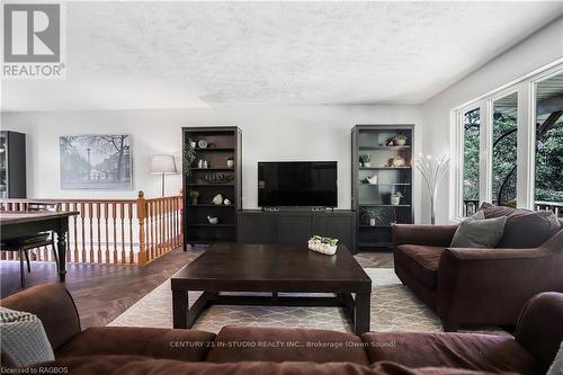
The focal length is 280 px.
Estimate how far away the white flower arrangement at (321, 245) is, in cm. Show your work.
Edge pixels: (307, 242), (337, 247)
Physical size ≈ 29.3 cm
Size in the image = √((337 − 307)² + (247 − 242)²) = 30 px
Depth = focal length × physical size ÷ size in the image = 280 × 29.3 ÷ 30 = 273.5 cm
